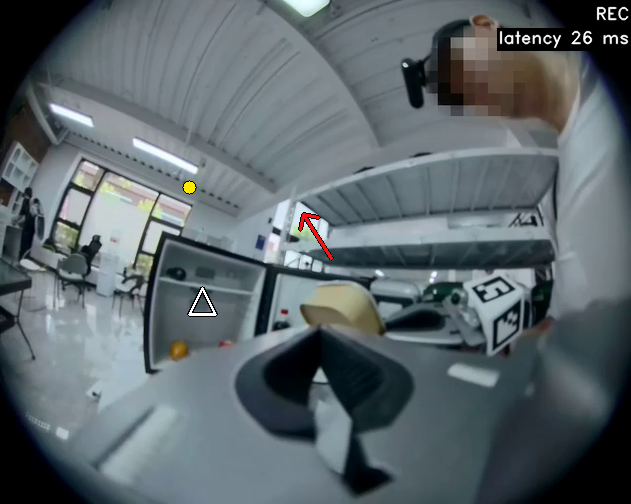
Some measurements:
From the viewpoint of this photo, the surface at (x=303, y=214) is 17.3 ft away.
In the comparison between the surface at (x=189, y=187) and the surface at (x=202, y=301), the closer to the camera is the surface at (x=202, y=301).
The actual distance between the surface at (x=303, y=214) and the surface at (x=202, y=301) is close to 16.3 ft.
